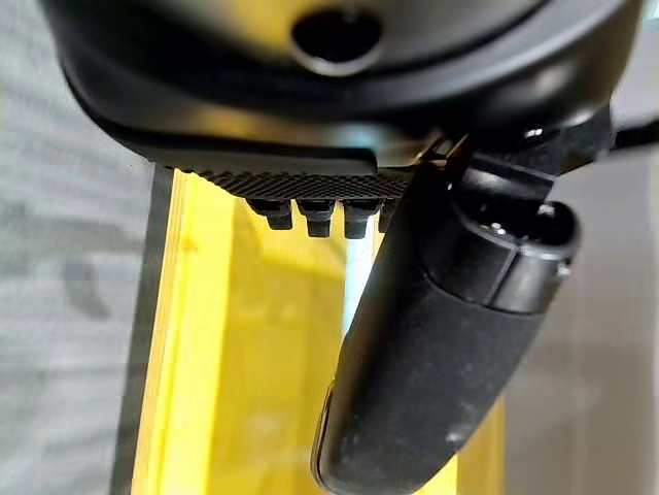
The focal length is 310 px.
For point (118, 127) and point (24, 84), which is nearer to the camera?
point (118, 127)

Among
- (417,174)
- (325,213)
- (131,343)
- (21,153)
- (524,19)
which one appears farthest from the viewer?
(131,343)

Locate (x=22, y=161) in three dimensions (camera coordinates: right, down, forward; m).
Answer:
(-0.476, -0.144, 0.449)

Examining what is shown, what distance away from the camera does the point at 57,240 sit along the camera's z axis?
1.580 ft

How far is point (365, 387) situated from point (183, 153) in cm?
6.4

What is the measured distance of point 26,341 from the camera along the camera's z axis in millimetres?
451

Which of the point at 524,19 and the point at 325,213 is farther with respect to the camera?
the point at 325,213

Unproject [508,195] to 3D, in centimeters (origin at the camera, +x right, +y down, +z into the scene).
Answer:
(2.9, -1.1, 5.5)

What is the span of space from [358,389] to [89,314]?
2.028ft

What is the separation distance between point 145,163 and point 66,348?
0.339 metres

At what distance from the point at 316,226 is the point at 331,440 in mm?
128

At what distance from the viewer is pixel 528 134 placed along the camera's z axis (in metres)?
0.052

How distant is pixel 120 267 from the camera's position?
0.549m

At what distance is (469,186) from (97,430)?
70.7cm

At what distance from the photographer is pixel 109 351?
0.535m

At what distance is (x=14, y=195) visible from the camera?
444 millimetres

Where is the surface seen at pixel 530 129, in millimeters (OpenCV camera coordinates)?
(31, -22, 52)

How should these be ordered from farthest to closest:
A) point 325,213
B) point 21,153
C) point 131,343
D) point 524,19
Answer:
point 131,343 → point 21,153 → point 325,213 → point 524,19

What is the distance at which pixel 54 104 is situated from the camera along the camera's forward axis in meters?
0.477

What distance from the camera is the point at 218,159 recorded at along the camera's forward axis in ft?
0.217

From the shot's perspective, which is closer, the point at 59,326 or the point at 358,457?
the point at 358,457

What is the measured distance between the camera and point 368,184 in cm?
7.8

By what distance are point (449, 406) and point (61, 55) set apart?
94mm
